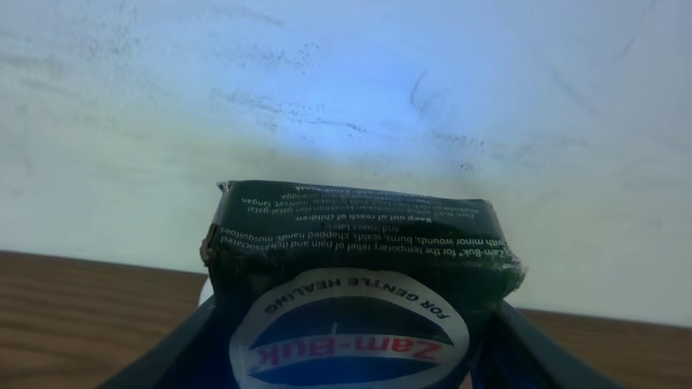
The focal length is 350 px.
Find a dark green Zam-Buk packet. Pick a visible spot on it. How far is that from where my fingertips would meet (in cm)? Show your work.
Where the fingertips would meet: pixel (342, 321), depth ~ 9.5 cm
Dark green Zam-Buk packet: pixel (363, 276), depth ~ 7.0 cm
Forward = object depth - fingertip depth = 7.0 - 9.5 = -2.5 cm
Right of the fingertips ~ 0.4 cm
Down from the fingertips ~ -1.8 cm
Straight-line distance = sqrt(forward**2 + right**2 + down**2) = sqrt((-2.5)**2 + 0.4**2 + (-1.8)**2) = 3.1 cm
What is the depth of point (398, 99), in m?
0.175
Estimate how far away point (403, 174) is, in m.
0.206
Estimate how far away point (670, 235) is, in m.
0.246
